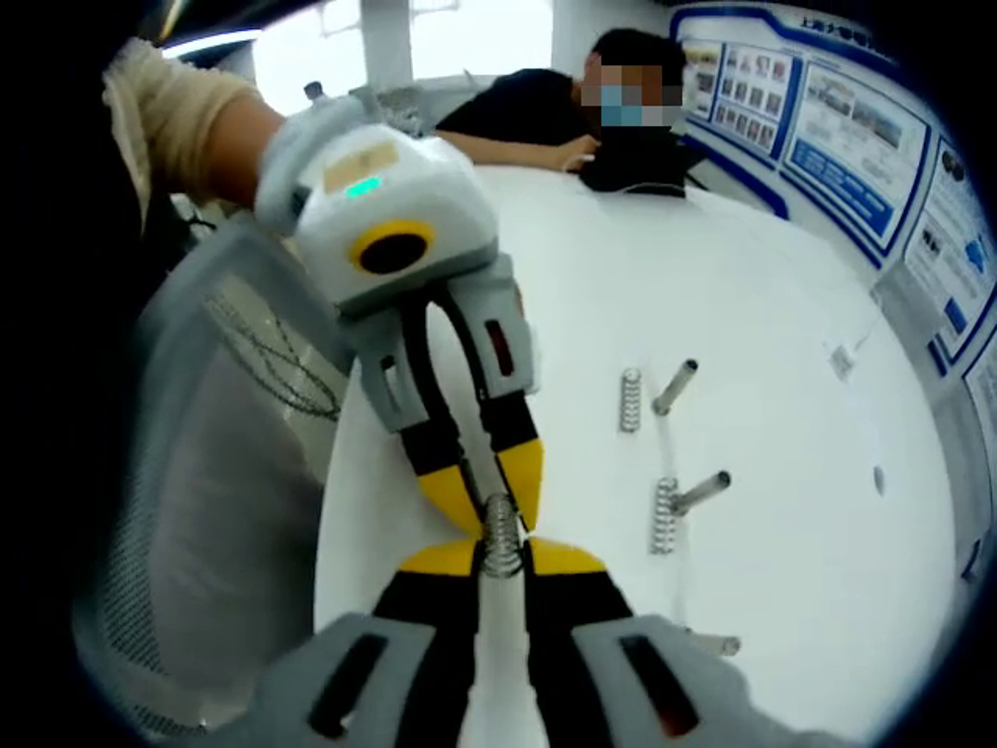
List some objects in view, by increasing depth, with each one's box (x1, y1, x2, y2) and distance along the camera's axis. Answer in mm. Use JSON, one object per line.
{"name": "metal rod", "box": [673, 471, 732, 516], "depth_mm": 148}
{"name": "metal rod", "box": [653, 358, 698, 416], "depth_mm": 232}

